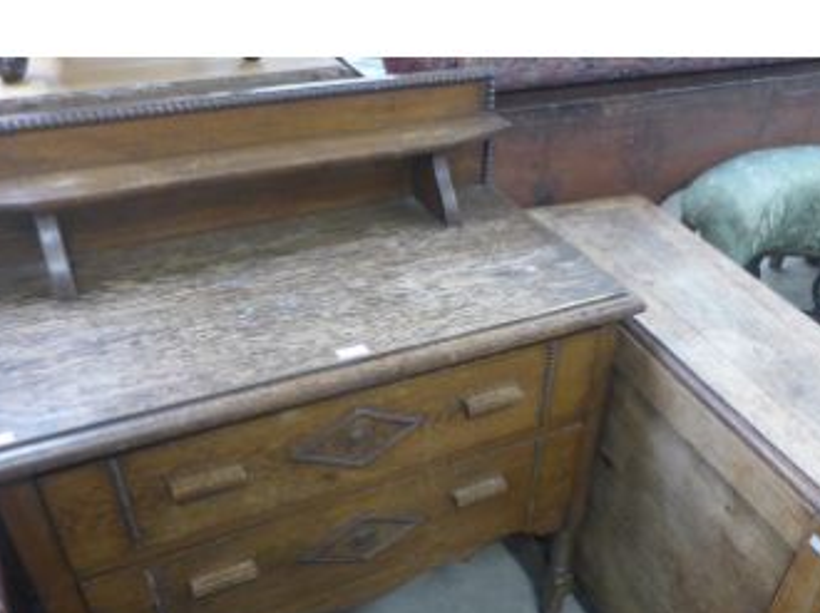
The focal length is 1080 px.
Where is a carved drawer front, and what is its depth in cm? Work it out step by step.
Pixel: (291, 455)
Endpoints: (58, 524), (540, 380)
Span in the image = sqrt((540 - 58)^2 + (524 - 380)^2) = 503 px
Physical span ≈ 69.9 cm
Depth = focal length * physical span / span in the image = 1080 * 69.9 / 503 = 150.1 cm
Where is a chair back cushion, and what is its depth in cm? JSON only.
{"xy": [776, 202], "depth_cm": 226.5}
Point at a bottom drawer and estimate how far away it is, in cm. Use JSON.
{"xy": [326, 554], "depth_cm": 166.5}
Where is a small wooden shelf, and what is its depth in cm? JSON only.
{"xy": [212, 167], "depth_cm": 158.5}
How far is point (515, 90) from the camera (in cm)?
207.3
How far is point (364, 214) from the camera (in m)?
1.81
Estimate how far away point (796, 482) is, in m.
1.54
